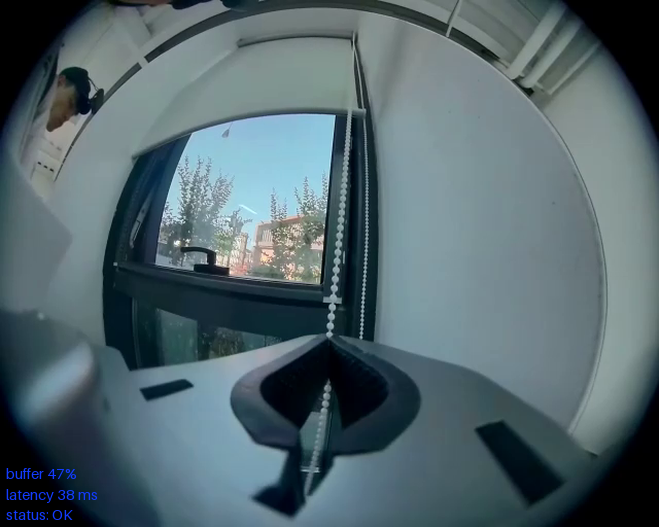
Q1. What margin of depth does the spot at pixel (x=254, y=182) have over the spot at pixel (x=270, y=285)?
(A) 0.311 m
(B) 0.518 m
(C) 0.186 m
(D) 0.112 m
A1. D

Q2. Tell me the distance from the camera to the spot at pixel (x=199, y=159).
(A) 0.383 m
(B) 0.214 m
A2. A

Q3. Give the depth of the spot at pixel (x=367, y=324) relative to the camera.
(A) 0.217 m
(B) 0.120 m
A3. A

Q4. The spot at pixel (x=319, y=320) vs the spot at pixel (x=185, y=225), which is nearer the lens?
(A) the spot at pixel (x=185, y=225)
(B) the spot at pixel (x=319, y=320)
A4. B

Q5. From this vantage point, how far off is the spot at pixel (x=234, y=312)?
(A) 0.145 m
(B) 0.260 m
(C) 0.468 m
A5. B

